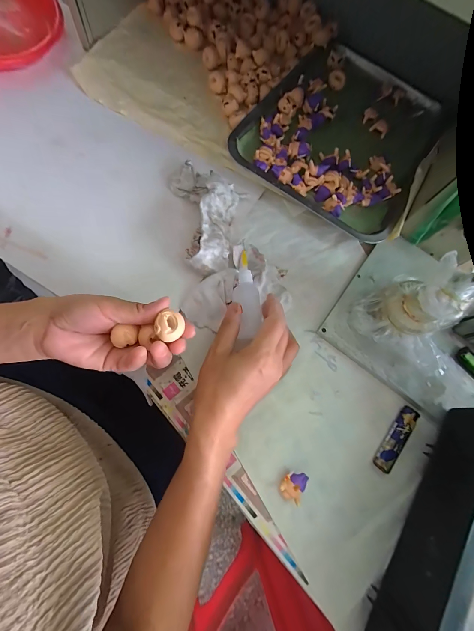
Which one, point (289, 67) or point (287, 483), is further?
point (289, 67)

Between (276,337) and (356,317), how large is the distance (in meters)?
0.146

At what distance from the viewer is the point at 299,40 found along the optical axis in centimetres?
46.3

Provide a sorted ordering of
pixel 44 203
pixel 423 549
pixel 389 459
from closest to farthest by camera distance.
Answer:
pixel 423 549 → pixel 389 459 → pixel 44 203

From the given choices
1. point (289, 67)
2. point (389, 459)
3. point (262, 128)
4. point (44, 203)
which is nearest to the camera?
point (389, 459)

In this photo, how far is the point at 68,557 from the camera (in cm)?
22.9

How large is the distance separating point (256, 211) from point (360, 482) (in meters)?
0.361

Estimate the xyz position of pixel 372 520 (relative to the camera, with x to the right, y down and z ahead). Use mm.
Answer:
(144, 218, 289)

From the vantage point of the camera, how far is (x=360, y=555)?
27.6 cm

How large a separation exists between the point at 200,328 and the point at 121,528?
0.250m

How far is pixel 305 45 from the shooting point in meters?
0.462

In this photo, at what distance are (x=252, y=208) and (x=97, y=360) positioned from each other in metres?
0.280

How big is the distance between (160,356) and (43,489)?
0.168 m

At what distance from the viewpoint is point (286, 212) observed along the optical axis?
1.295ft

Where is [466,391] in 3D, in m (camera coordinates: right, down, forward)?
(0.285, 0.095, 0.337)

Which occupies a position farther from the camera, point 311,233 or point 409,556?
point 311,233

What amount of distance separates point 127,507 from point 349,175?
0.538 metres

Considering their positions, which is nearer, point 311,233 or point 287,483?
point 287,483

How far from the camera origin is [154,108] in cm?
41.4

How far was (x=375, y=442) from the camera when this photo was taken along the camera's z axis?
31.3cm

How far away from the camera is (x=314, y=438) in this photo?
308mm

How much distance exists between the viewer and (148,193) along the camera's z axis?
15.17 inches

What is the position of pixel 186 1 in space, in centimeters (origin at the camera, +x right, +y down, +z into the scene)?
(-8.5, -52.3, 45.1)
